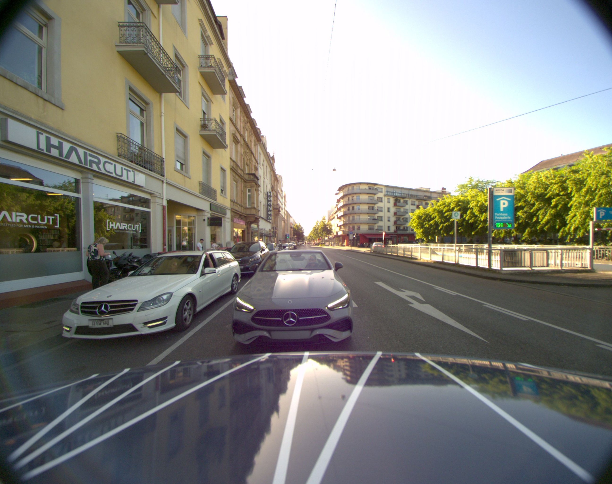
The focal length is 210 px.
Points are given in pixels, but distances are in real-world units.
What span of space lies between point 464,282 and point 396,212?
60836mm

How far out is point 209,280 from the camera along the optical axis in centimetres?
494

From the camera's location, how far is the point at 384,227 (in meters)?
64.0

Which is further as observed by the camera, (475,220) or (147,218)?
(475,220)

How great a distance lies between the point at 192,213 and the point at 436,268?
15489 mm

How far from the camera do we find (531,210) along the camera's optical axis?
1888cm

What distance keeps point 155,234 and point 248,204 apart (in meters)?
14.9

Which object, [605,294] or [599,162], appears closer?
[605,294]

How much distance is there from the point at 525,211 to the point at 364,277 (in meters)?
19.7

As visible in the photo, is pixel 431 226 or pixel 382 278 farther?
pixel 431 226

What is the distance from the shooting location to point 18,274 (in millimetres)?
5191

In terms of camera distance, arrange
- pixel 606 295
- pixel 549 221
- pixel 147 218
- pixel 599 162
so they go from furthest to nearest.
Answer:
pixel 549 221
pixel 599 162
pixel 147 218
pixel 606 295

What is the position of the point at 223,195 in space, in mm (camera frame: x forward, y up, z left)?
(18052, 4131, 7025)

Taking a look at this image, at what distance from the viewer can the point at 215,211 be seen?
1566 cm

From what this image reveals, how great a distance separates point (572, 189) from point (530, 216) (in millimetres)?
3868

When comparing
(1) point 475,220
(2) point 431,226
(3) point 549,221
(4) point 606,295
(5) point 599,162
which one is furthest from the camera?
(2) point 431,226

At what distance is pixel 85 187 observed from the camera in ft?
21.7

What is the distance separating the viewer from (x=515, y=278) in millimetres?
8995

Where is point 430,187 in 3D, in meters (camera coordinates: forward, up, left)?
(77.98, 20.59, -44.72)

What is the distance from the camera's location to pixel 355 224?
61503mm

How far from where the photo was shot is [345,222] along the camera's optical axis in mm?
62376

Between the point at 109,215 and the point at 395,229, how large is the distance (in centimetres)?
6640

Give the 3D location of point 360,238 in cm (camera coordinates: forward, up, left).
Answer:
(6147, 183, -1515)
